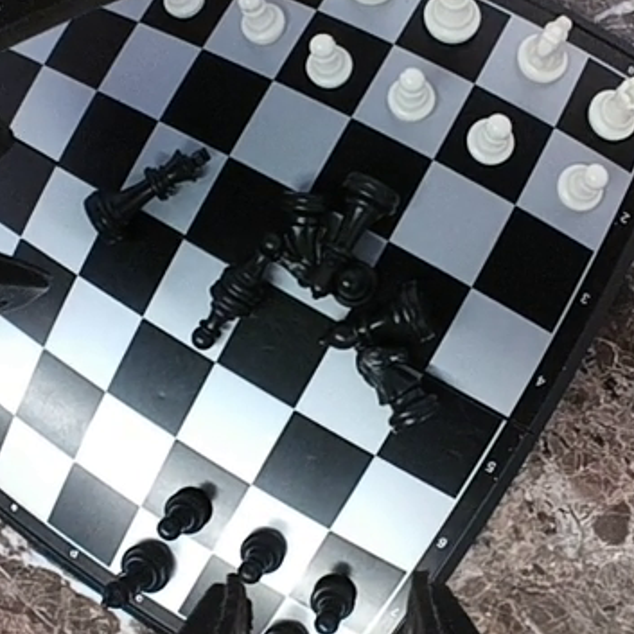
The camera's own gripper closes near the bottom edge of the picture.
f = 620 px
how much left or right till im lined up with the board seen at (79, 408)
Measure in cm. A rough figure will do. Around 9 cm left.
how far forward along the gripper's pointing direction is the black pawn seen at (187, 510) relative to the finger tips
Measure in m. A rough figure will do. 0.09 m in the pointing direction.
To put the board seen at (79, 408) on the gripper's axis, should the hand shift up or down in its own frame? Shift down.
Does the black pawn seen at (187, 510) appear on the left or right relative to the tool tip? For the black pawn seen at (187, 510), it's left.
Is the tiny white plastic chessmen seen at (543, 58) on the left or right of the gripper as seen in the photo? My answer: right.
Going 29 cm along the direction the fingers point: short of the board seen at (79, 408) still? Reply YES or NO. NO.
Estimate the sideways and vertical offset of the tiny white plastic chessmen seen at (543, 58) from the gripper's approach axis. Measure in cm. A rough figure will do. Move 7 cm right and 8 cm up.
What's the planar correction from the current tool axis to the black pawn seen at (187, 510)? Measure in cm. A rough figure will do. Move 5 cm left and 7 cm down.
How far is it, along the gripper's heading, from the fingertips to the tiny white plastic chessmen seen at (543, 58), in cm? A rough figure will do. Estimated 14 cm.
